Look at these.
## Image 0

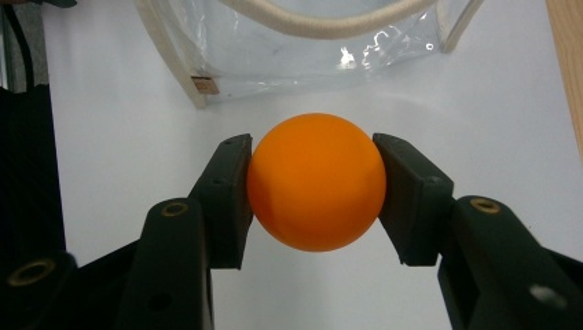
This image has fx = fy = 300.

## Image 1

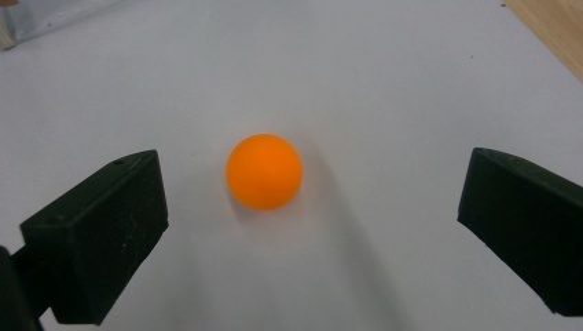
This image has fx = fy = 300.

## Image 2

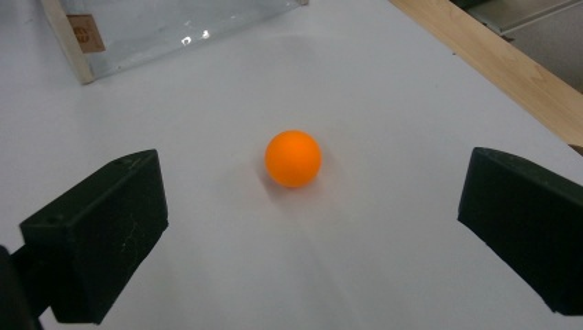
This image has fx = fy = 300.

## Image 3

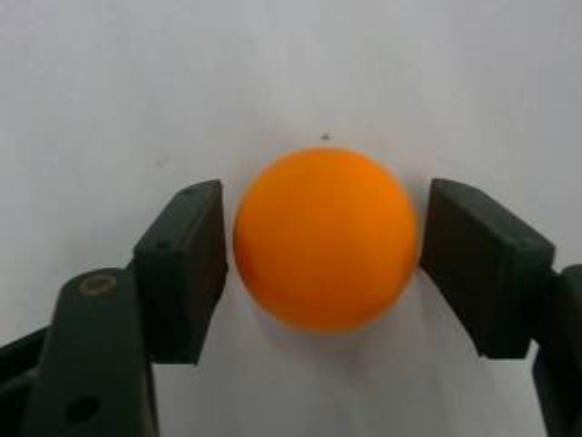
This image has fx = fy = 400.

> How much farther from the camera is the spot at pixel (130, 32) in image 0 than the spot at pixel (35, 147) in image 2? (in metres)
0.078 m
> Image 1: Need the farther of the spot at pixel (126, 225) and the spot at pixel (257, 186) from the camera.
the spot at pixel (257, 186)
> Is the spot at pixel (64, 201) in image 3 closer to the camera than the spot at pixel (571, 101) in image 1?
yes
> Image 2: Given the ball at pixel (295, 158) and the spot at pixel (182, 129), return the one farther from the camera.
the spot at pixel (182, 129)
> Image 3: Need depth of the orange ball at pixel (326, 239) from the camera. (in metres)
0.077 m
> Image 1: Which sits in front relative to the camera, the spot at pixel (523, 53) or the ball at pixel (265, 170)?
the ball at pixel (265, 170)
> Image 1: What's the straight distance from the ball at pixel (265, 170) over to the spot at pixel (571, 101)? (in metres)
0.208 m
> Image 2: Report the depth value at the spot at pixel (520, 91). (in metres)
0.306 m
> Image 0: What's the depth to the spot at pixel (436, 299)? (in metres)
0.267 m
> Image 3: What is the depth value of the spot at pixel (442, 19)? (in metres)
0.109 m
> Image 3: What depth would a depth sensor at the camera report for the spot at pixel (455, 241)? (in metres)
0.082 m
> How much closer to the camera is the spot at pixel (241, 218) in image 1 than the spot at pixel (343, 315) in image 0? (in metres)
0.104 m
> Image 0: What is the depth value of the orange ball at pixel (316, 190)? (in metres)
0.082 m
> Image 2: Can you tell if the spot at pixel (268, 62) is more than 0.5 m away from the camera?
no
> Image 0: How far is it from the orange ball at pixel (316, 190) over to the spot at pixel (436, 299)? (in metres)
0.250 m
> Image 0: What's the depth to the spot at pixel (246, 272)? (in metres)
0.286 m
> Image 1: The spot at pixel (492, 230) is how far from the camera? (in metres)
0.079 m
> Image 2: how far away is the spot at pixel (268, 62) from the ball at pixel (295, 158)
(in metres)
0.138 m
